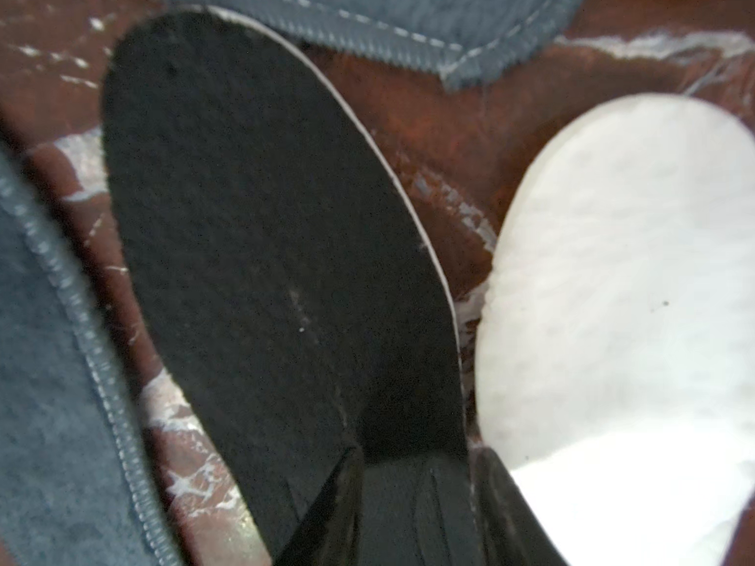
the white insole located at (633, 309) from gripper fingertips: 70 mm
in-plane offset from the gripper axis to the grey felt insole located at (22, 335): 104 mm to the left, 35 mm up
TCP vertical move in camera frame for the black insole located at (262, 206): up
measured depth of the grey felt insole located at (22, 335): 87 mm
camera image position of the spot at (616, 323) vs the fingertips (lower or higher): higher
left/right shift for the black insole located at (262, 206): 37 mm to the left
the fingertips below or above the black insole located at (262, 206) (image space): below
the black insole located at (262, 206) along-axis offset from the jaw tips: 14 mm
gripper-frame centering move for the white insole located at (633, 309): 55 mm to the right, 43 mm up
